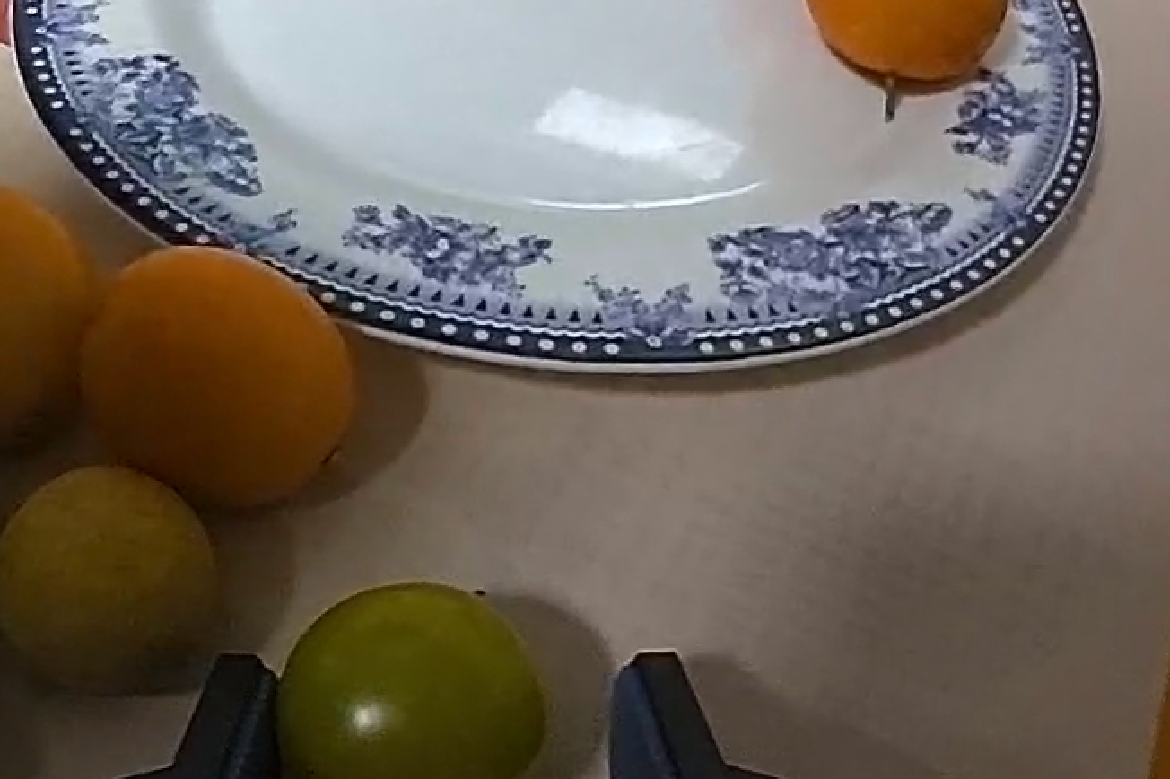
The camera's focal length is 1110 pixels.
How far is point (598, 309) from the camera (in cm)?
15.2
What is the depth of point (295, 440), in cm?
13.2
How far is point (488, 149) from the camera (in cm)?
18.2
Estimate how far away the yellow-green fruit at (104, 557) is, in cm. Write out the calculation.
Actual size ≈ 2.6 cm
Endpoints: (104, 467), (104, 693)
Apparent size = 693 - 467 = 226 px
Depth = focal length × actual size / apparent size = 1110 × 2.6 / 226 = 12.8 cm
